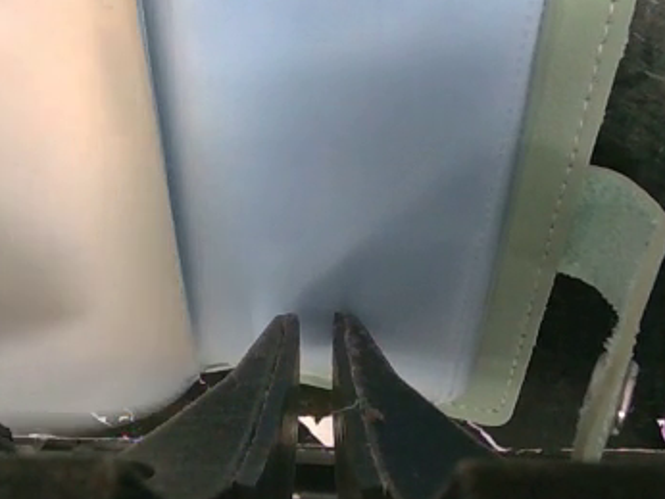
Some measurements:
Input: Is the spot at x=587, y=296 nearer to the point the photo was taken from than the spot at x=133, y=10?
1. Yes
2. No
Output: 2.
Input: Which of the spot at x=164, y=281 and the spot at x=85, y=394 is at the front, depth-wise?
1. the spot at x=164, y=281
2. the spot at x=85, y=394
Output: 1.
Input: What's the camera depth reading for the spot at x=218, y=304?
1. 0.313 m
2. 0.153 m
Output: 2.
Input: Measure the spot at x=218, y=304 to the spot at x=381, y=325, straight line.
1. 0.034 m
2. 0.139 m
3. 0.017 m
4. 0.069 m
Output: 1.
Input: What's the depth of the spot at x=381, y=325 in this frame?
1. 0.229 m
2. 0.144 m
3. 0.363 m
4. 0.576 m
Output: 2.
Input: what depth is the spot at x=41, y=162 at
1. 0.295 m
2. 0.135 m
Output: 2.
